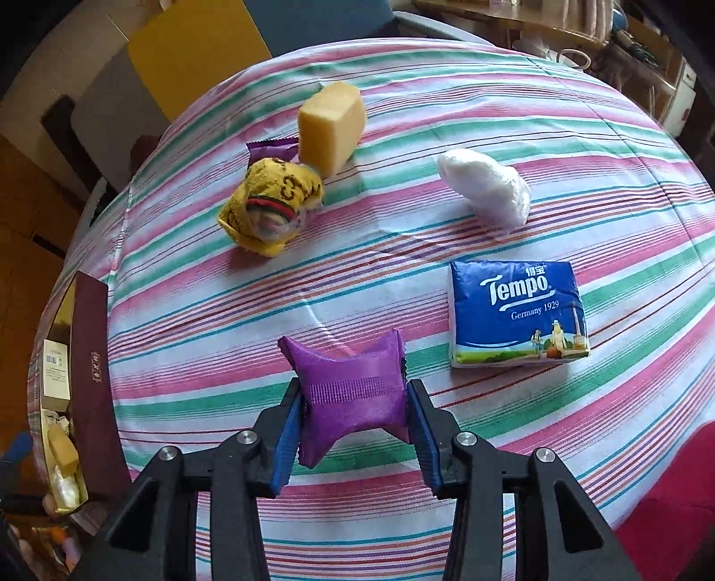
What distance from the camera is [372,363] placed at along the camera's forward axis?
110 millimetres

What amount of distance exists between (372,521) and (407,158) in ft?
0.847

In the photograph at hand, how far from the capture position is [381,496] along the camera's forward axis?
125mm

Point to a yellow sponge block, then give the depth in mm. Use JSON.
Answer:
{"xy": [331, 125], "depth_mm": 157}

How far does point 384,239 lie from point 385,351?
94 millimetres

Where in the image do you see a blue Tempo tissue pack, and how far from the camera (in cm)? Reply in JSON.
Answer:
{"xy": [518, 313], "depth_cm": 11.5}

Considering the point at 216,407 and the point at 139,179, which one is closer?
the point at 216,407

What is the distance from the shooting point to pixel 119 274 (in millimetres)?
257

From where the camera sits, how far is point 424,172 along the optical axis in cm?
19.2

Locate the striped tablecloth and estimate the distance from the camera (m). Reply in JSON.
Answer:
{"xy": [224, 340], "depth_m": 0.184}

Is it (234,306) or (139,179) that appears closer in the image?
(234,306)

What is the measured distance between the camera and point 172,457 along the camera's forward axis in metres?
0.062

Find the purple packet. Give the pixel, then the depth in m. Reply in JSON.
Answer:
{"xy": [353, 398], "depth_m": 0.104}

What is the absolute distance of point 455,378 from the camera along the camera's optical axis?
0.458 ft

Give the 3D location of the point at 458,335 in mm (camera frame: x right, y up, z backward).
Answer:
(48, -11, -122)

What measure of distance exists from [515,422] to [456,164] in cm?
15.3

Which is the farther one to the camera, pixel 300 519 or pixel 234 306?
pixel 234 306

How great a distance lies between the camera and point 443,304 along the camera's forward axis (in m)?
0.156

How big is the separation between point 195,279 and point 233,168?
13.9 centimetres

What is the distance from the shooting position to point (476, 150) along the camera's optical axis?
0.617ft

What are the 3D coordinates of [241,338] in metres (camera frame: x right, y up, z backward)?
(-0.080, -0.018, -0.181)
